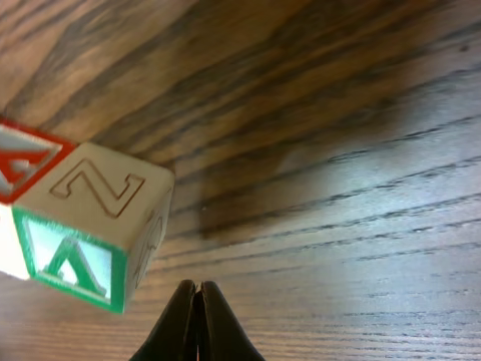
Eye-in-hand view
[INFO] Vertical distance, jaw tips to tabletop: 18mm.
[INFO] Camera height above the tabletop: 71mm.
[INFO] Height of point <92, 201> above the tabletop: 20mm.
